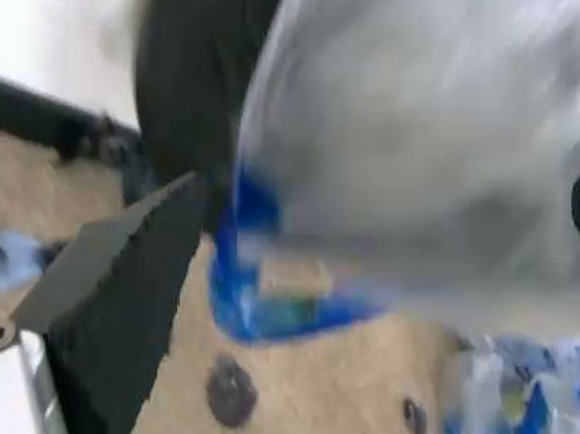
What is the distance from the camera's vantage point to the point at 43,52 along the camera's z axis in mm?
475

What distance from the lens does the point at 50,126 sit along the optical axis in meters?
0.520

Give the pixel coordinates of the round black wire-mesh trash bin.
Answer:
[203,29]

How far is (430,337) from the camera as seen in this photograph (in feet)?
2.803

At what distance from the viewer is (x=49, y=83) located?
49.7 cm

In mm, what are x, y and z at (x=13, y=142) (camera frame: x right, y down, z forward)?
(-282, -59, 513)

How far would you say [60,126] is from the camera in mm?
523

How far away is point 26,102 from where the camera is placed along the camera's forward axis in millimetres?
498

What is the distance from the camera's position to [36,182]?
0.511 meters

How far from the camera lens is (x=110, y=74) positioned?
50.8 centimetres
